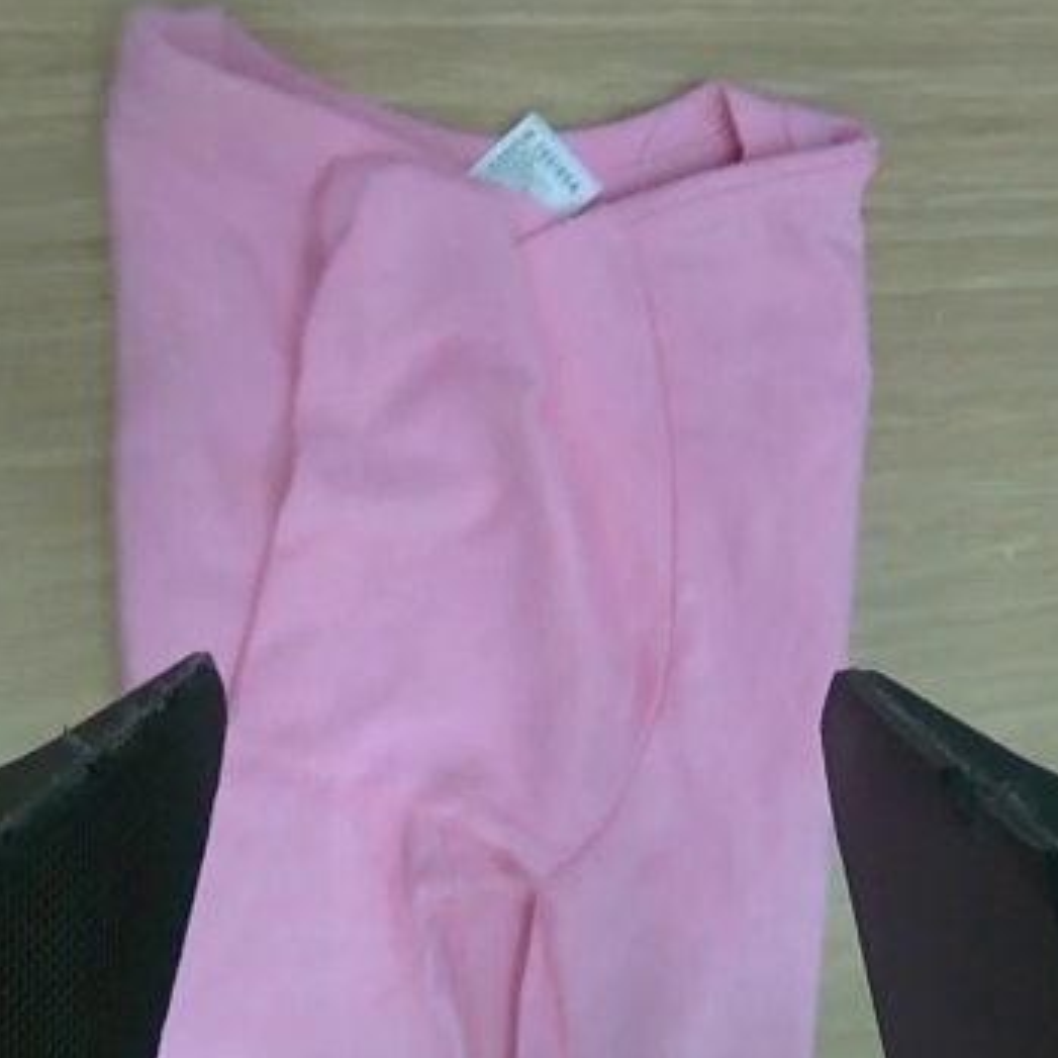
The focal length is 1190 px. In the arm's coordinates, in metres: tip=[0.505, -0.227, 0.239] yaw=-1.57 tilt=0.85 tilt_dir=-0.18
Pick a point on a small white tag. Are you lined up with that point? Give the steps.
Small white tag: pixel (535, 165)
Where the gripper would land, going straight down: (393, 568)
Error right in the picture: about 0.042 m
Error up in the picture: about 0.119 m
Picture right, in the arm's axes = (cos(yaw), sin(yaw)) = (cos(-1.57), sin(-1.57)) = (0.001, -1.000)
Picture up, in the arm's axes = (-sin(yaw), cos(yaw)) = (1.000, 0.001)
Move = error right * picture right + error up * picture up = 0.042 * (0.001, -1.000) + 0.119 * (1.000, 0.001) = (0.119, -0.042) m
New position = tip + move = (0.505, -0.227) + (0.119, -0.042) = (0.624, -0.269) m
Length of the move = sqrt(0.119^2 + (-0.042)^2) = 0.126 m
Lined up (within 0.02 m)? 0.126 >= 0.02, so no
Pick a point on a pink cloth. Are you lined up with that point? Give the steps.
Pink cloth: pixel (492, 477)
Where the gripper would land, going straight down: (393, 568)
Error right in the picture: about 0.030 m
Error up in the picture: about 0.027 m
Picture right, in the arm's axes = (cos(yaw), sin(yaw)) = (cos(-1.57), sin(-1.57)) = (0.001, -1.000)
Picture up, in the arm's axes = (-sin(yaw), cos(yaw)) = (1.000, 0.001)
Move = error right * picture right + error up * picture up = 0.030 * (0.001, -1.000) + 0.027 * (1.000, 0.001) = (0.027, -0.030) m
New position = tip + move = (0.505, -0.227) + (0.027, -0.030) = (0.532, -0.257) m
Length of the move = sqrt(0.027^2 + (-0.030)^2) = 0.040 m
Lined up (within 0.02 m)? 0.040 >= 0.02, so no
